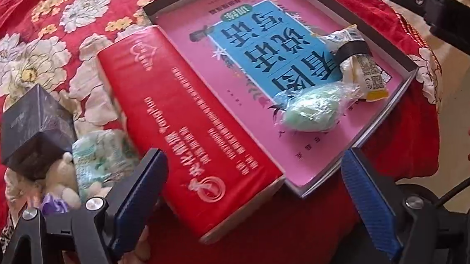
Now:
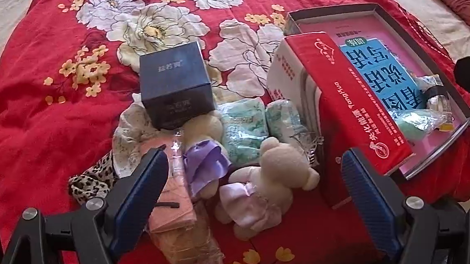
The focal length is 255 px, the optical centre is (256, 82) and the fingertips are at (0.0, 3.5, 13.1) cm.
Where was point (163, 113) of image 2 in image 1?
[26, 167]
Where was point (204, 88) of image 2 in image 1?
[44, 135]
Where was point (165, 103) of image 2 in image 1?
[19, 160]
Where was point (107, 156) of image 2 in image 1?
[9, 215]
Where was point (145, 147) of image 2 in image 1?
[19, 205]
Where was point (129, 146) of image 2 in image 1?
[15, 204]
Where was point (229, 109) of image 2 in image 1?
[78, 147]
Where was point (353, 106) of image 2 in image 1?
[168, 127]
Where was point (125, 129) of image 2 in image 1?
[8, 189]
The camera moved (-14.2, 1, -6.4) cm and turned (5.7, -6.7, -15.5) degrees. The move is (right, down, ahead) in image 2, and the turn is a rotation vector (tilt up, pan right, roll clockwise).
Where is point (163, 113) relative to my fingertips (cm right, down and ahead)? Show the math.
Same point in image 1: (26, 167)
Lens distortion: too large to triangulate
Depth by eye ≈ 25.8 cm
Right of the camera ≈ -10.0 cm
Down from the camera ≈ 3.3 cm
Offset = (right, down, depth) − fingertips = (-10.0, 3.3, 25.8) − (0.0, 3.5, 13.1) = (-10.0, -0.2, 12.7) cm
Would closing now pinch that exact spot? no
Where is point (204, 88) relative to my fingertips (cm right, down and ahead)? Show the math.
Same point in image 1: (44, 135)
Lens distortion: too large to triangulate
Depth by eye ≈ 25.7 cm
Right of the camera = (x − centre x) × depth / focal length = (204 − 256) × 25.7 / 255 = -5.2 cm
Down from the camera = (y − centre y) × depth / focal length = (88 − 82) × 25.7 / 255 = 0.6 cm
Offset = (right, down, depth) − fingertips = (-5.2, 0.6, 25.7) − (0.0, 3.5, 13.1) = (-5.2, -2.9, 12.6) cm
Would closing now pinch that exact spot? no
